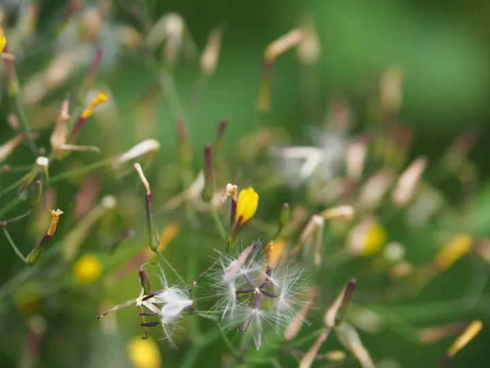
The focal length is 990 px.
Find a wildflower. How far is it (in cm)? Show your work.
Position in the image: (159, 304)
Edges: (98, 315), (192, 309)
Size in the image = sqrt((192 - 98)**2 + (315 - 309)**2) = 94 px
True size ~ 1.3 cm
Depth = focal length * true size / size in the image = 990 * 1.3 / 94 = 13.7 cm
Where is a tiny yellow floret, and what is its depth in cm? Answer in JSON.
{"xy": [246, 204], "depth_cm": 14.1}
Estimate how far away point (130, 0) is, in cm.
20.0
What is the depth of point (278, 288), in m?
0.145
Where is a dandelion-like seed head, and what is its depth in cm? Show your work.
Position in the image: (257, 292)
Edges: (219, 257), (290, 322)
Size in the image = sqrt((290 - 219)**2 + (322 - 257)**2) = 96 px
True size ~ 1.4 cm
Depth = focal length * true size / size in the image = 990 * 1.4 / 96 = 14.4 cm
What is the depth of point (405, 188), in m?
0.182
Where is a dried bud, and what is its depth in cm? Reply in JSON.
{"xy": [208, 175], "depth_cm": 15.4}
